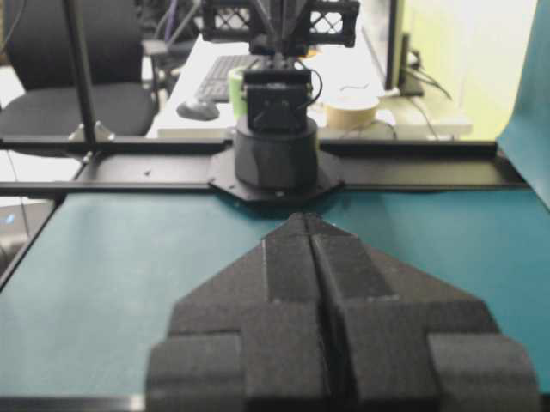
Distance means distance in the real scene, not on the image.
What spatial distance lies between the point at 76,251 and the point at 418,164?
0.45 m

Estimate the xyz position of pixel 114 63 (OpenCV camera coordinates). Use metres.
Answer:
(-0.536, -0.516, 1.906)

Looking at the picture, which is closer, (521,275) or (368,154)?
(521,275)

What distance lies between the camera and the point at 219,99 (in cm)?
108.7

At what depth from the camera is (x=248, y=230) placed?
24.73 inches

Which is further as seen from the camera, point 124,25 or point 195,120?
point 124,25

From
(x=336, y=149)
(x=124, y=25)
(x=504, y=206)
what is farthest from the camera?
(x=124, y=25)

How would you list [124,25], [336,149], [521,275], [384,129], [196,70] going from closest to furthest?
1. [521,275]
2. [336,149]
3. [384,129]
4. [196,70]
5. [124,25]

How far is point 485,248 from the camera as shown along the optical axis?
574 millimetres

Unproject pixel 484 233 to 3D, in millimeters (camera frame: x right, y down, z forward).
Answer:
(227, 21, 599)

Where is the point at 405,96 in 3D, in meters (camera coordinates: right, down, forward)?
(0.268, -0.237, 1.123)

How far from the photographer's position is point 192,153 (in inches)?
31.72

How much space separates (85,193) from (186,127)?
0.30 metres

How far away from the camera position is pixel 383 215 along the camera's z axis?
24.88 inches

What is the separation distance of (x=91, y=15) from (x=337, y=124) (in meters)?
1.22

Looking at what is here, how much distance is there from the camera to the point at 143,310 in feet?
1.68

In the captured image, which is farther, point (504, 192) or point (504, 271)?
point (504, 192)

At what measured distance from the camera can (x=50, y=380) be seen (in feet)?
1.44

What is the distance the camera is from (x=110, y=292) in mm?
534

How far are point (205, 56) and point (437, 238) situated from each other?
97.0cm

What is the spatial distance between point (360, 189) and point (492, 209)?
154 millimetres

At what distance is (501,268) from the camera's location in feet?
1.78

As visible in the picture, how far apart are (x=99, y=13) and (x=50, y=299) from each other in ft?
5.04
